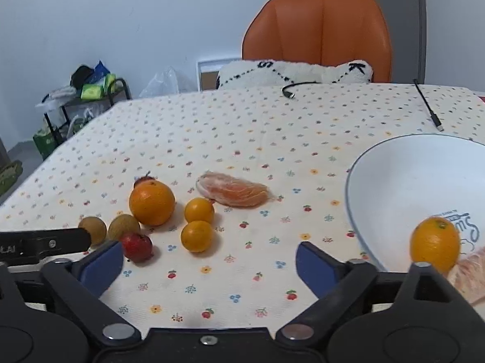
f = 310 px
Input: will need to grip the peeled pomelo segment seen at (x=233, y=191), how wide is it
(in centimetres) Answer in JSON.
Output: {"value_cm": 2.5}
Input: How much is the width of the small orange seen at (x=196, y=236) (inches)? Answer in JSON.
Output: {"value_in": 1.0}
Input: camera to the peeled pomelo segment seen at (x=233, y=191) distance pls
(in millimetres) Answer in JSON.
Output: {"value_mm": 262}
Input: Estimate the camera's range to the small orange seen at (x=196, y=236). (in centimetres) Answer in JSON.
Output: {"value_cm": 22.5}
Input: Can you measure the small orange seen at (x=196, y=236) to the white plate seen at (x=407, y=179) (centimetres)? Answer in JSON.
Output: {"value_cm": 19.3}
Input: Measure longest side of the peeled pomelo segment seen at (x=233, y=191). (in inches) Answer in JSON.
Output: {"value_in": 2.7}
